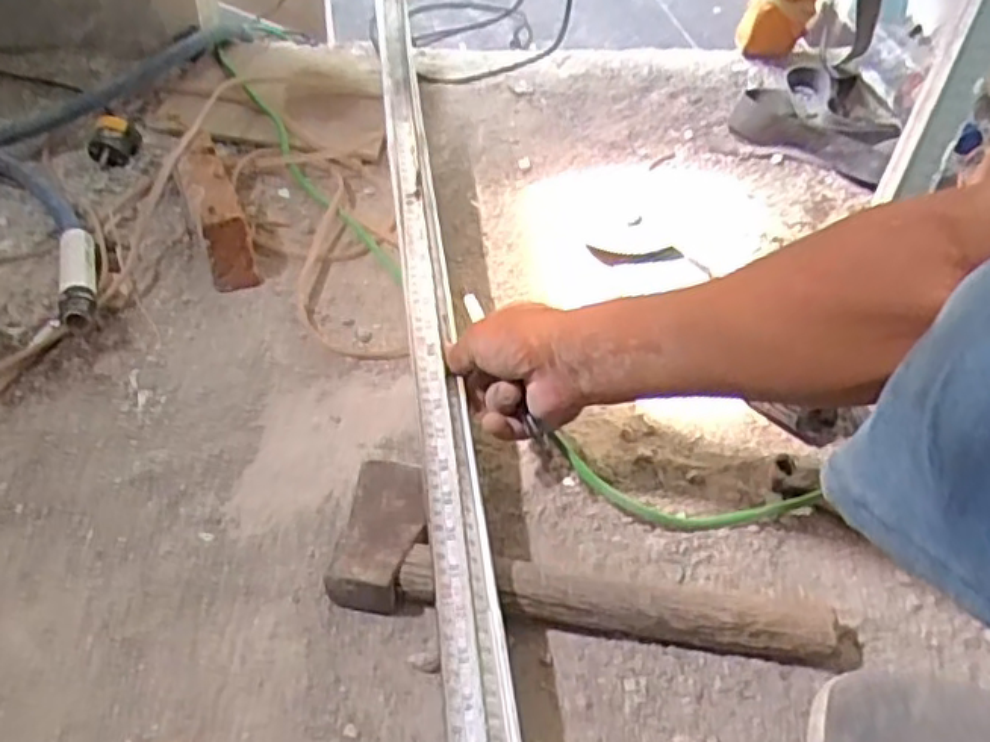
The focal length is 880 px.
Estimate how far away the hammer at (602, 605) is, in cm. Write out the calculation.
Edges: (325, 575), (860, 642)
Actual span across the line of sight ≈ 34.4 cm
Span in pixels = √((860 − 325)² + (642 − 575)²) = 539 px
Distance from the camera = focal length × actual span / span in pixels = 880 × 34.4 / 539 = 56.2 cm
